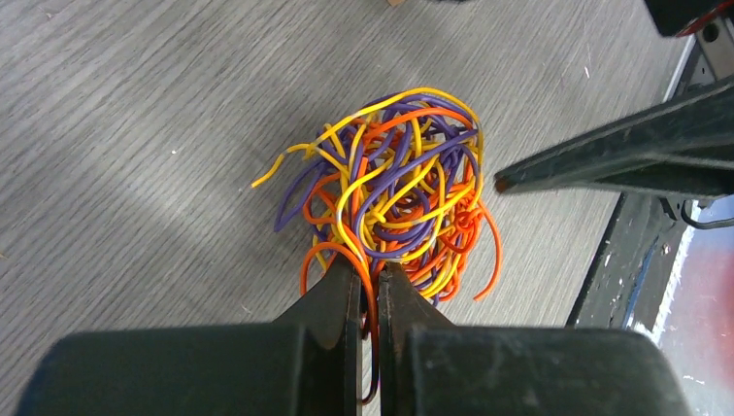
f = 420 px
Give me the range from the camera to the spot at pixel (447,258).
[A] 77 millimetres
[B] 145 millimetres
[B] 145 millimetres
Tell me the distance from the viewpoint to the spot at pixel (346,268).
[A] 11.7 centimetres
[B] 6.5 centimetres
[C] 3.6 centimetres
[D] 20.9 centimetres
[A] 11.7 centimetres
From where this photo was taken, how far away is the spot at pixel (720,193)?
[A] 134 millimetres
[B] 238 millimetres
[A] 134 millimetres
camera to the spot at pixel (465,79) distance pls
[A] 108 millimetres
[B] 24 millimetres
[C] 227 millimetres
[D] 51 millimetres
[C] 227 millimetres
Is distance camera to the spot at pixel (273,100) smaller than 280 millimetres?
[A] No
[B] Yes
[B] Yes
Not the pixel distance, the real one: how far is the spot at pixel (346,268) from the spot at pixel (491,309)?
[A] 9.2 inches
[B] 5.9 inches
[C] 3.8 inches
[B] 5.9 inches
